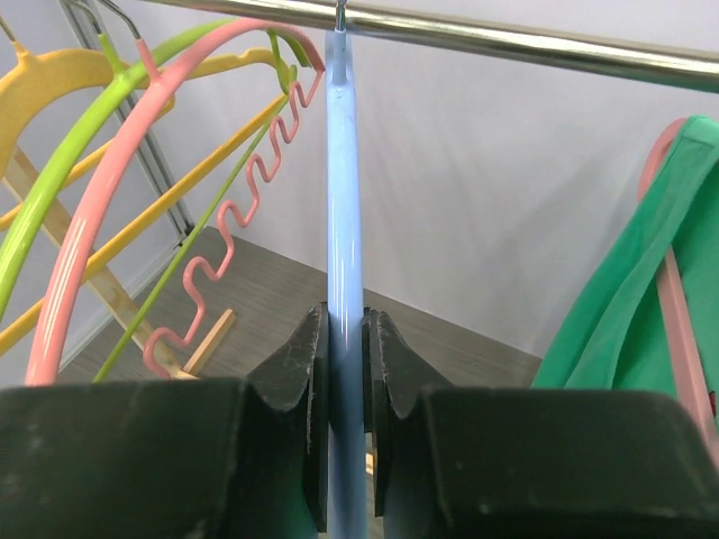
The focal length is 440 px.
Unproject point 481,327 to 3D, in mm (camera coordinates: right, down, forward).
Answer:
(188, 92, 689)

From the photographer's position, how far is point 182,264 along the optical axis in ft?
2.672

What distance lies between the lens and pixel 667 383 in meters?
0.272

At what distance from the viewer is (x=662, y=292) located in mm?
289

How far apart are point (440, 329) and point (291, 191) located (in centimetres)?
32.2

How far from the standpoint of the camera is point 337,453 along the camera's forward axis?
0.111m

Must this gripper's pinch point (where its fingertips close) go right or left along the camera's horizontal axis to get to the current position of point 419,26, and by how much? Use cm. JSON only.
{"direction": "right", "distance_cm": 2.1}

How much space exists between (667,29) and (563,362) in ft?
0.919

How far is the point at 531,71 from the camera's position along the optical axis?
0.389 meters

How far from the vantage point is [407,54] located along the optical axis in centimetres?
43.4

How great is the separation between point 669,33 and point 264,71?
411 mm

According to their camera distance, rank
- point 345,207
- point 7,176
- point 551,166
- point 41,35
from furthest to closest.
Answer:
1. point 41,35
2. point 551,166
3. point 7,176
4. point 345,207

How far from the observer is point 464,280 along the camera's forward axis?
62.9cm

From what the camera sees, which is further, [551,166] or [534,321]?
[534,321]

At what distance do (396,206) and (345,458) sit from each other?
500 mm

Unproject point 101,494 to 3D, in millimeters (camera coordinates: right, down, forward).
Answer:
(-18, 15, 29)

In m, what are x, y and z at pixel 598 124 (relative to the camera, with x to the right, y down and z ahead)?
(0.214, -0.131, 0.394)

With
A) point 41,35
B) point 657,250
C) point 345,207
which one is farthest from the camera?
point 41,35

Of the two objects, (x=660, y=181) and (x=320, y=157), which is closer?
(x=660, y=181)

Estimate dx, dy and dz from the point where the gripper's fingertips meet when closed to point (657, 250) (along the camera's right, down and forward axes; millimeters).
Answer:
(200, -30, 140)

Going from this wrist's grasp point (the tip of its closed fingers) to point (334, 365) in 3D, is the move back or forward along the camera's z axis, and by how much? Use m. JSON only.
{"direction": "back", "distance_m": 0.030}

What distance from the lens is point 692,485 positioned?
0.030 m

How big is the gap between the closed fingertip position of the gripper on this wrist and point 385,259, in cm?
53.8

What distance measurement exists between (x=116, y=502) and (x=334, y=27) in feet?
0.520

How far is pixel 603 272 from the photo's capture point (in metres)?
0.362

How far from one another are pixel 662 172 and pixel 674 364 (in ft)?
0.473

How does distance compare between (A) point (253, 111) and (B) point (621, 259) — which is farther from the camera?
(A) point (253, 111)
